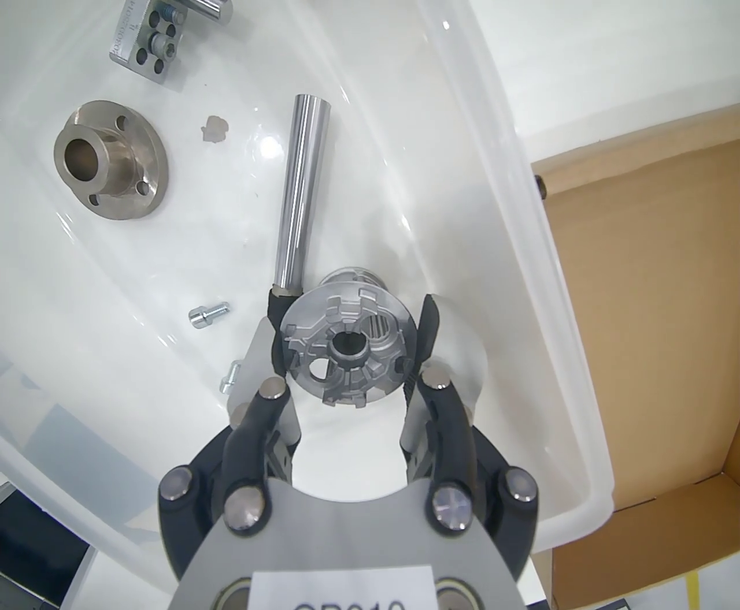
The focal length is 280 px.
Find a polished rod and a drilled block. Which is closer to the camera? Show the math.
Polished rod: pixel (300, 190), depth: about 13.8 cm
Drilled block: pixel (147, 41), depth: about 10.7 cm
Depths: 10.7 < 13.8
Answer: drilled block
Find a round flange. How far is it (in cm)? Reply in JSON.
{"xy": [110, 168], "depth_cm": 12.4}
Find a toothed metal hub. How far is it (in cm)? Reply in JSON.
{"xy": [347, 341], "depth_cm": 11.3}
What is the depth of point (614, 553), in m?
0.215
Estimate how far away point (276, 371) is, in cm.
9.8
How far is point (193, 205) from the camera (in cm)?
15.1
